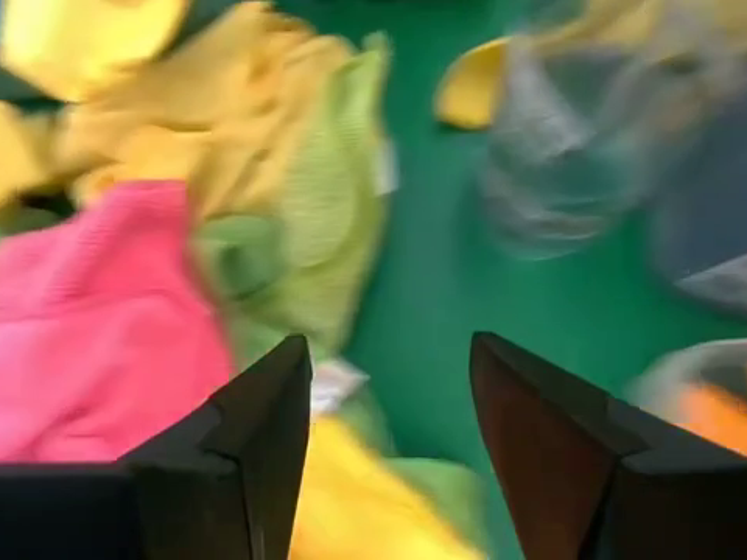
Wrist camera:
Under 0.3 metres from my fingertips to the yellow towel at pixel column 366, row 520? (Y/N) Y.
State whether the pink microfiber towel at pixel column 49, row 371 appears left or right of the gripper. Left.
Distance the end effector must still advance to come level with the pink microfiber towel at pixel column 49, row 371? Around 0.072 metres.
How much up or down, in gripper terms, separates the jaws' aim from the pink microfiber towel at pixel column 49, row 371? Down by 0.046 metres.
